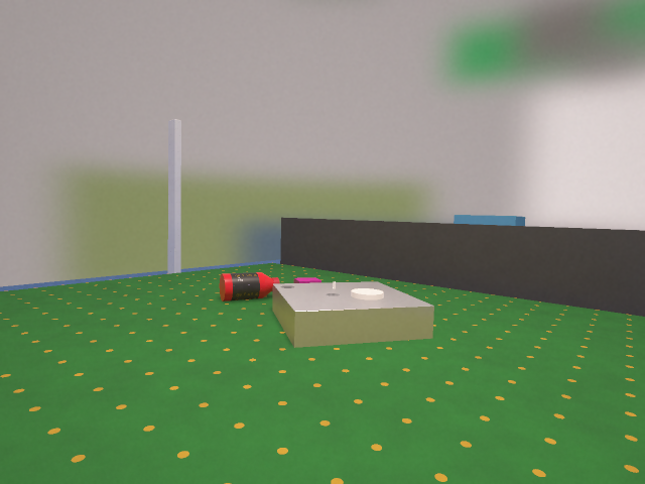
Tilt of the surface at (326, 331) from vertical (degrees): 0
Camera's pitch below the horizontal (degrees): 4
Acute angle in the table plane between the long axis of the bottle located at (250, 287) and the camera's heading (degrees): 63
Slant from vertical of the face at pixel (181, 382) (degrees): 90
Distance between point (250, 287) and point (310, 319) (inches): 11.1
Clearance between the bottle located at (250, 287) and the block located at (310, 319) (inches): 3.0
